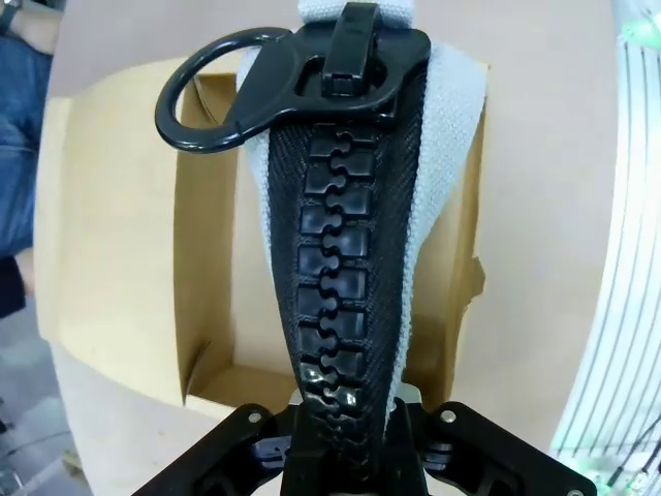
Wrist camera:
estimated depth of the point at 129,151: 231 millimetres
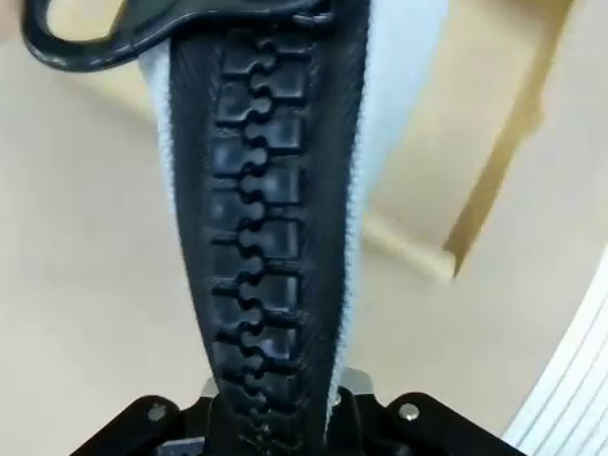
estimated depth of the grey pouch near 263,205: 72 millimetres
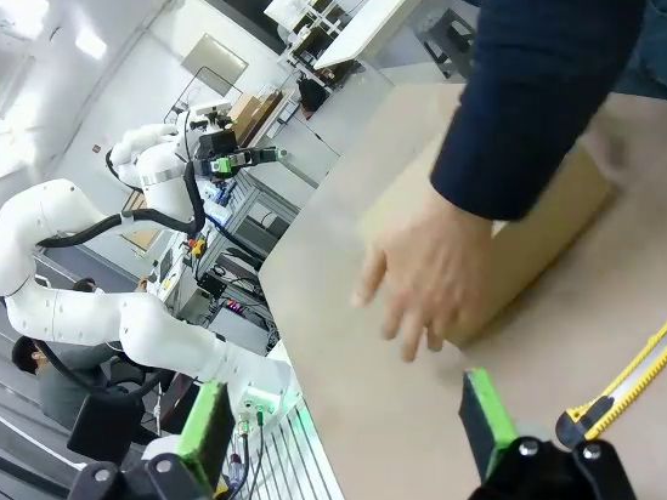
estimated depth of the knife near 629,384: 280 millimetres
